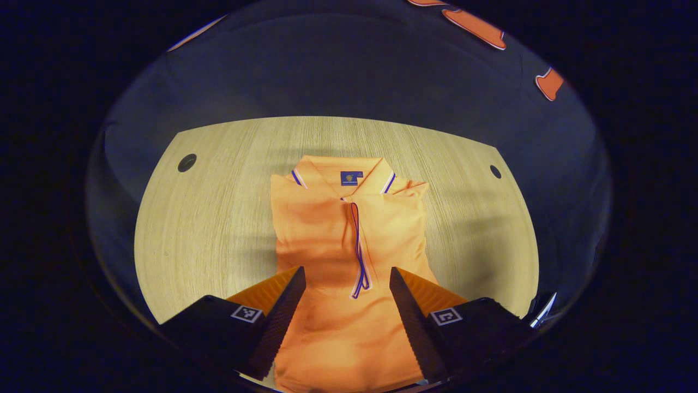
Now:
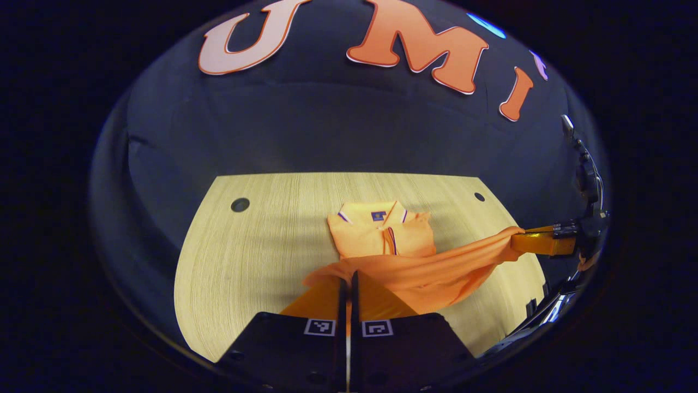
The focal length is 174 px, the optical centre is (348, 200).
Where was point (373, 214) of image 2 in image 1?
[343, 174]
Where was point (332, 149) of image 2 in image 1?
[299, 84]
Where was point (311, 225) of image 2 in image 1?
[254, 186]
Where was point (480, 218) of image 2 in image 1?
[492, 201]
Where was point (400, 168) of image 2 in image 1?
[396, 115]
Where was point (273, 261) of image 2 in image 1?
[203, 236]
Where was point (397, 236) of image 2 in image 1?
[370, 214]
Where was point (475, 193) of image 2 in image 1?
[491, 166]
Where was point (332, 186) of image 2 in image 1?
[297, 133]
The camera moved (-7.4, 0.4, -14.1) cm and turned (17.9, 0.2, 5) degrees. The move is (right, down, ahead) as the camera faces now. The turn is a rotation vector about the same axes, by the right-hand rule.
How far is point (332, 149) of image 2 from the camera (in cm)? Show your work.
Match in image 1: (299, 84)
Lens distortion: too large to triangulate
Depth ≈ 48.0 cm
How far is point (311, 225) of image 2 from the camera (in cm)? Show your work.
Match in image 1: (254, 186)
Lens distortion: too large to triangulate
Depth ≈ 40.0 cm
